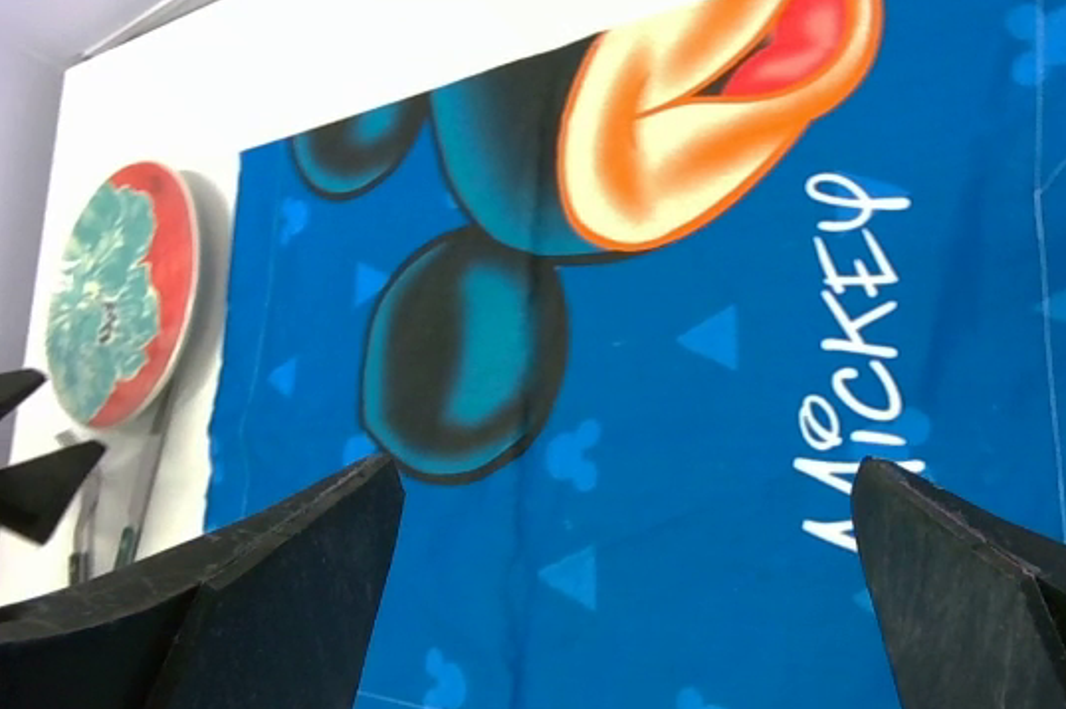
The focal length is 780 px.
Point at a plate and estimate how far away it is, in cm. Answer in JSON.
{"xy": [119, 315], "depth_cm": 62.9}
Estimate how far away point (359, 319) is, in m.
0.496
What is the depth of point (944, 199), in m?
0.323
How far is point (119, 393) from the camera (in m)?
0.605
